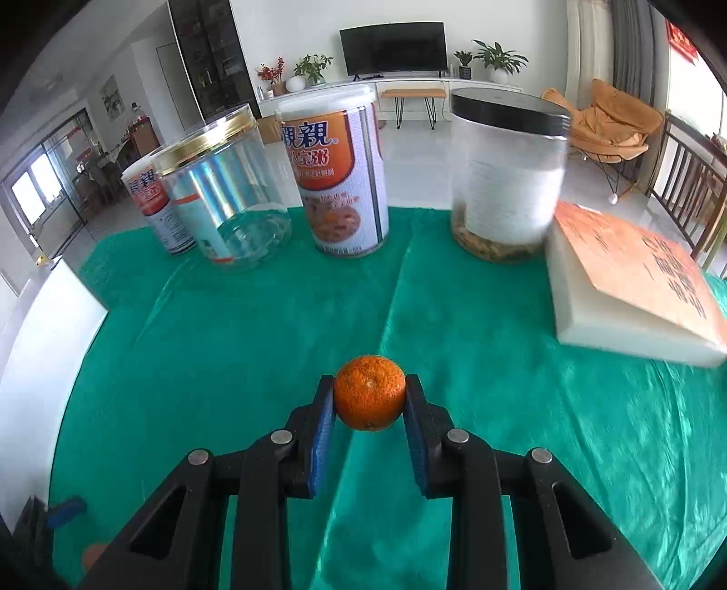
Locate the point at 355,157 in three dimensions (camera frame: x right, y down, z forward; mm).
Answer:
(-8, -92, 150)

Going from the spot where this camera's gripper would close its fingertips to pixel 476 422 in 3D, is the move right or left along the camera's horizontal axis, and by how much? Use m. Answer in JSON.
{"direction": "right", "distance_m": 0.055}

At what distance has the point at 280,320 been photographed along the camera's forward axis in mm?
185

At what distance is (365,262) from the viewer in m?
0.207

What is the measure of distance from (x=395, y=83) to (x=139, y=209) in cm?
232.2

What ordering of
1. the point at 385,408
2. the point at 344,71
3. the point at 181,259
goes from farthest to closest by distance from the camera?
the point at 344,71 > the point at 181,259 > the point at 385,408

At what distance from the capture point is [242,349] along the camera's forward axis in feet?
0.573

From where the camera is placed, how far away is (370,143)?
0.150 m

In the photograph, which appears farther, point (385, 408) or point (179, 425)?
point (179, 425)

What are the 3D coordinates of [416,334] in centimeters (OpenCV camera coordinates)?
(2.9, 1.4, 16.4)

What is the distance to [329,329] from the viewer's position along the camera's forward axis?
0.576 feet

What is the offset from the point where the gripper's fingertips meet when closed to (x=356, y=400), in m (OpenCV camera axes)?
(-0.006, -0.003, -0.026)

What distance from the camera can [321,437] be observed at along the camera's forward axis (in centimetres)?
8.2

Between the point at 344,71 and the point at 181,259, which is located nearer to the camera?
the point at 181,259

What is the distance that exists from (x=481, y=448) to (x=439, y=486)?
0.017m

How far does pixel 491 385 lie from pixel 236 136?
0.226 m

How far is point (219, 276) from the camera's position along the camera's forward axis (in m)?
0.226

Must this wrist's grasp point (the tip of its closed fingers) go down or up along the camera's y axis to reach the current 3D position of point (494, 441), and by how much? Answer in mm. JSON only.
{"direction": "down", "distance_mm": 29}

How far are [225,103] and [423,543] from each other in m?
3.387

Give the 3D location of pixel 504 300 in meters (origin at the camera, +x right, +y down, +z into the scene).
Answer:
(0.090, -0.008, 0.170)

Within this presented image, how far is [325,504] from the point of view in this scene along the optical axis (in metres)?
0.112

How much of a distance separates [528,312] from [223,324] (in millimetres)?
215

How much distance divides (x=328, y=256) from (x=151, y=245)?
11.42 inches

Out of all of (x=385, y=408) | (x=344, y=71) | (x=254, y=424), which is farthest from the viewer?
(x=344, y=71)

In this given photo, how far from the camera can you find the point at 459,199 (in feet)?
0.614

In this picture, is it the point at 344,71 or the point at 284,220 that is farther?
the point at 344,71

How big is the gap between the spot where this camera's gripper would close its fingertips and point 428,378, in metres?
0.036
